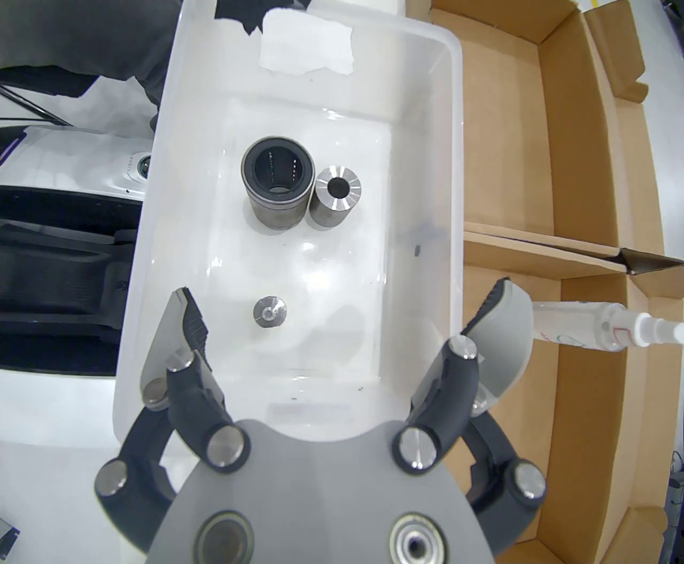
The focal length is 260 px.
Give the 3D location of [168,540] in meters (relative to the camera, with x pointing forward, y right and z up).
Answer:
(0.042, -0.031, -0.050)

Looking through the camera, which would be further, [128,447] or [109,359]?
[109,359]

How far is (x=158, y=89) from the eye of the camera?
403mm

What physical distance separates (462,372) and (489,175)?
293 mm

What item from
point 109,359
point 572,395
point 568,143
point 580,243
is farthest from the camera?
point 109,359

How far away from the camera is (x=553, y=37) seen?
302 millimetres

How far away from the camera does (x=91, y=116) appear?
0.650 m

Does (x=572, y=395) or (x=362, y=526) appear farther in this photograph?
(x=572, y=395)

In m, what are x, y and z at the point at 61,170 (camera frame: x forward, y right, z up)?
(0.417, -0.482, 0.178)

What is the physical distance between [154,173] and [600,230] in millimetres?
400

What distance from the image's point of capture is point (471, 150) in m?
0.289

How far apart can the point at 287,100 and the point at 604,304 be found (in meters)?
0.343

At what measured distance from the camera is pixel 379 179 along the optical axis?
0.271m

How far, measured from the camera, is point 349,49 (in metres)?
0.198

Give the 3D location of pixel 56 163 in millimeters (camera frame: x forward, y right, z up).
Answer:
(417, -494, 190)

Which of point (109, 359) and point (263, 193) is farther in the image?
point (109, 359)

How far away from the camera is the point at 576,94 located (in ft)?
0.912

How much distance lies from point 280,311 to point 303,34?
8.39 inches

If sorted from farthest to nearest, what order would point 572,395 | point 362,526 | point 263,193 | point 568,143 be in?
point 568,143, point 572,395, point 263,193, point 362,526

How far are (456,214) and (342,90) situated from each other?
0.168 metres

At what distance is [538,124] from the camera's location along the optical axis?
12.25 inches

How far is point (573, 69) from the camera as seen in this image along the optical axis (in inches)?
11.05

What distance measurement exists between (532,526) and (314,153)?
1.616 feet
